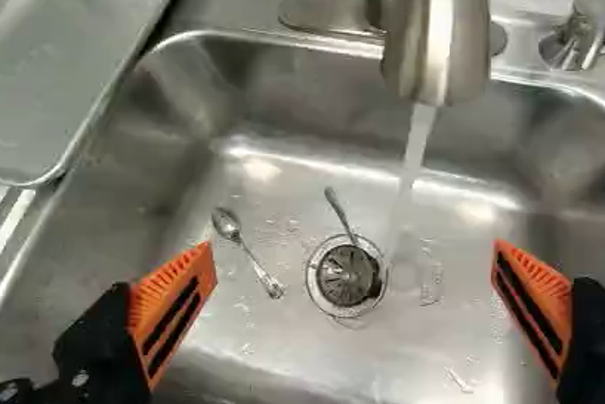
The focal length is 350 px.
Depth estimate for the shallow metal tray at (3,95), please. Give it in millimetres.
366 millimetres
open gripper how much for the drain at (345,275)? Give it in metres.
0.106 metres
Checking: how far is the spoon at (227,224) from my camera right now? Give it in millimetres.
512 millimetres
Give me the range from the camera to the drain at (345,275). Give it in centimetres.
50.0 centimetres
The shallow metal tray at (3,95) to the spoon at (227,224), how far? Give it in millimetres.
286 millimetres
